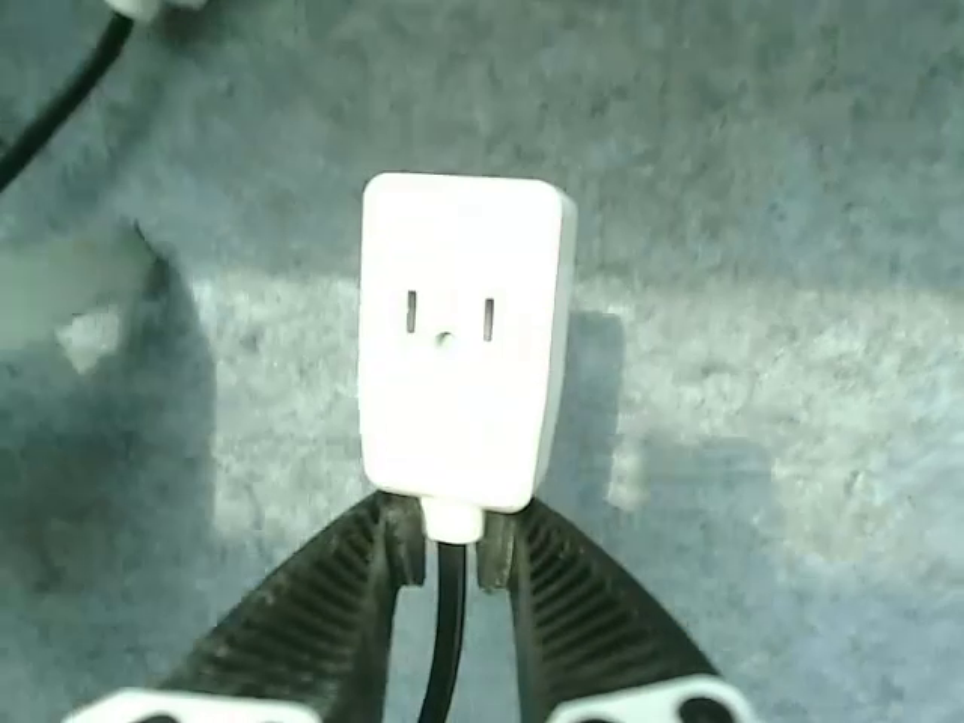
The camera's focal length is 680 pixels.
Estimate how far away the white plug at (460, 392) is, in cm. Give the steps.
Actual size ~ 5.9 cm
Opposite edges: (453, 543), (471, 179)
Size in pixels = sqrt((471 - 453)**2 + (543 - 179)**2) = 364 px
Depth = focal length * actual size / size in pixels = 680 * 5.9 / 364 = 11.0 cm
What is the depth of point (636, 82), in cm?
17.0
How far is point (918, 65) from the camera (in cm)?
16.7
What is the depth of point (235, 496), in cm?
20.2
